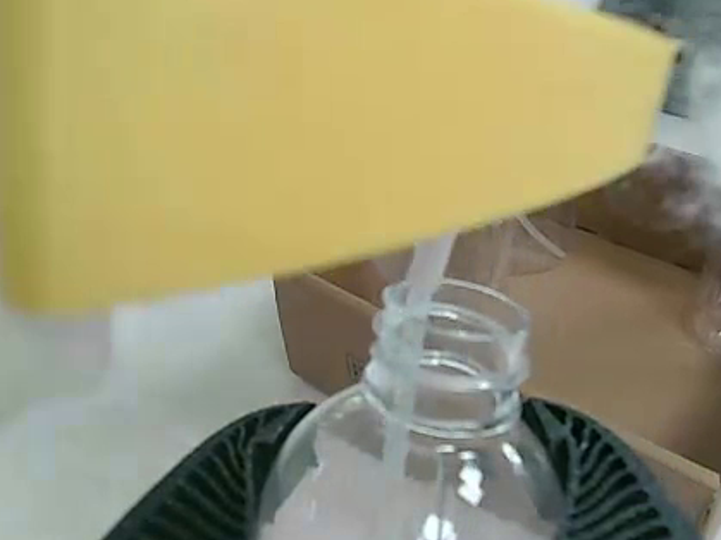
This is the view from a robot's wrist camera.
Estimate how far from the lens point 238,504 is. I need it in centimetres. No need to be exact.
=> Approximately 10 centimetres.
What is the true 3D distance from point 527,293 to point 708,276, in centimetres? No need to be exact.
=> Estimated: 7 centimetres.
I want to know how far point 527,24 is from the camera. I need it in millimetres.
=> 68 millimetres from the camera.
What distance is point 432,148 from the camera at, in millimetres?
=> 62 millimetres or so.
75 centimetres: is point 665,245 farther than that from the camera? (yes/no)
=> No.
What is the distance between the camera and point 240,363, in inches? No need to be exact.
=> I'd say 12 inches.
